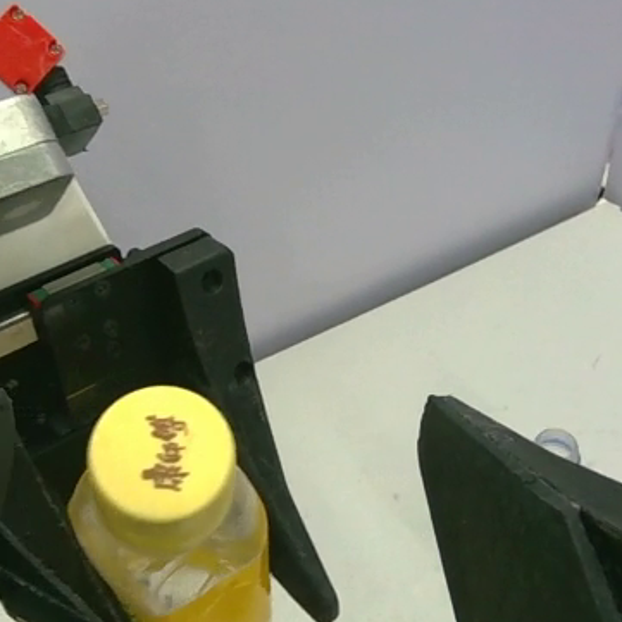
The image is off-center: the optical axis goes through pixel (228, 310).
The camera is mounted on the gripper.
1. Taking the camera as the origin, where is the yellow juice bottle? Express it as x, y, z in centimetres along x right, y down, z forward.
(-1.2, 3.8, 14.3)
